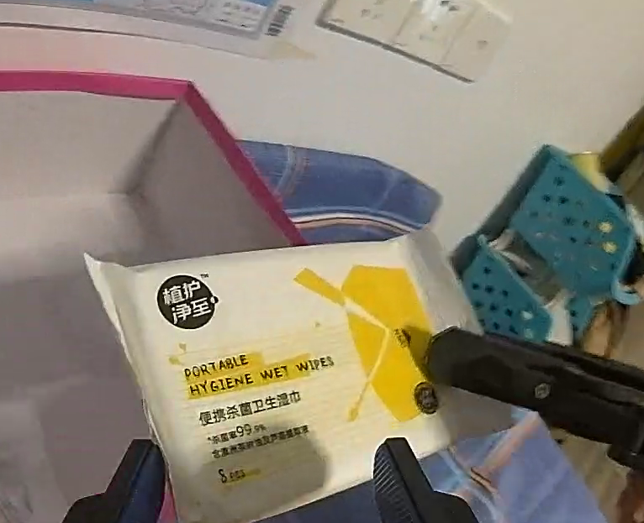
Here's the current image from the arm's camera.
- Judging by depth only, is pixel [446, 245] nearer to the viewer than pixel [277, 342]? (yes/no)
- No
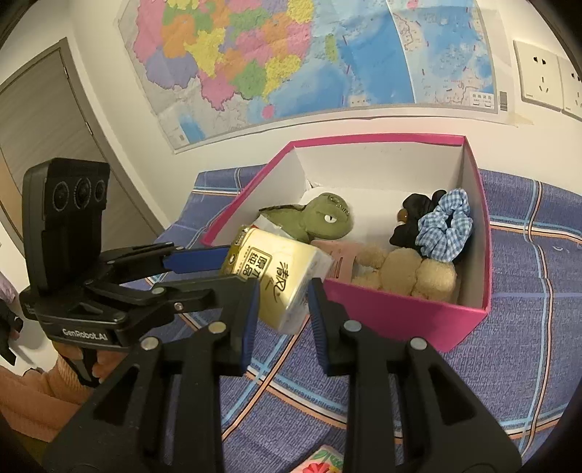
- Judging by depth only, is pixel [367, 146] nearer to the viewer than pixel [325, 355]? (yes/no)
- No
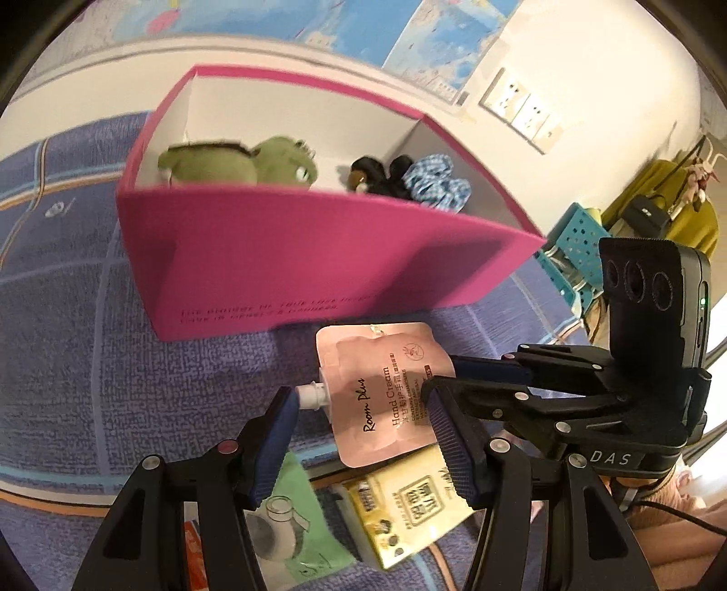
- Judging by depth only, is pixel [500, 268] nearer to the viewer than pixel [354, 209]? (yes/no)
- No
